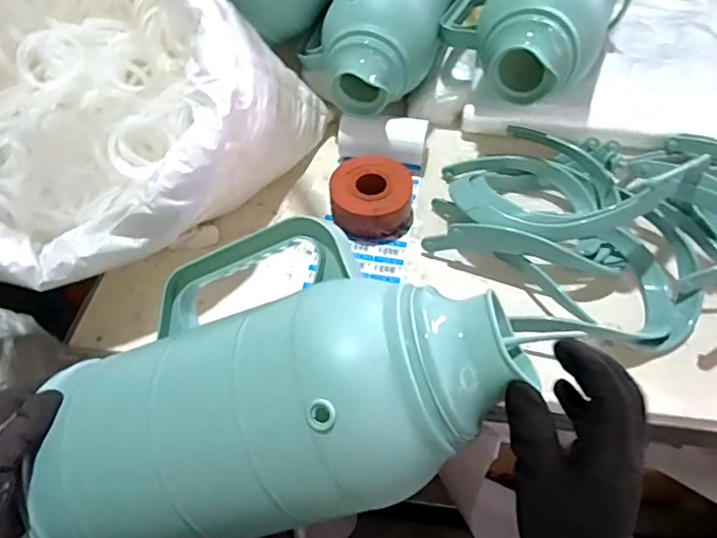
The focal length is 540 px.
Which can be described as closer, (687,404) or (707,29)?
(687,404)

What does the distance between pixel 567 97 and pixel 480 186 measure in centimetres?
22.1

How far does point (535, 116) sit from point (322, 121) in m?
0.279

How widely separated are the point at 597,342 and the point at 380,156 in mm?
332

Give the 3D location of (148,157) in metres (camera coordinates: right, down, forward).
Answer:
(-0.225, -0.119, 0.578)

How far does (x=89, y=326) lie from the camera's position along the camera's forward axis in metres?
0.583

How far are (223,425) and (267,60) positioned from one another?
46.2 centimetres

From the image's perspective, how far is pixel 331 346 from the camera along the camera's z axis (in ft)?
1.042

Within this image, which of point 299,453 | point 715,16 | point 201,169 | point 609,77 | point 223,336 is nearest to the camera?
point 299,453

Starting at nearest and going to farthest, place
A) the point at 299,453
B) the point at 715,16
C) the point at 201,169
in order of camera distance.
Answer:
the point at 299,453, the point at 201,169, the point at 715,16

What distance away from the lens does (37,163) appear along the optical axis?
0.536m

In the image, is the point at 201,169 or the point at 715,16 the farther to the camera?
the point at 715,16

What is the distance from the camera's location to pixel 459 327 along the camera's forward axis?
31.1cm

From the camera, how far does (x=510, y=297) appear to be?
593 mm

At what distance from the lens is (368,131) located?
2.242 feet

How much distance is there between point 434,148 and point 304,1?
263 millimetres

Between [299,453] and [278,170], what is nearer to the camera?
[299,453]

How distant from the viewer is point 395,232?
2.131 feet

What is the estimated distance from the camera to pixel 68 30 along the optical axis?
0.572m

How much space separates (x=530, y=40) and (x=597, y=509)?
1.649ft

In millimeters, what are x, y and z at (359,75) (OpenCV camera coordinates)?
(2, -235, 657)

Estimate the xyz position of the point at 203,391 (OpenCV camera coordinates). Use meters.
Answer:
(-0.093, 0.074, 0.326)

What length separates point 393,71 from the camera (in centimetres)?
66.7
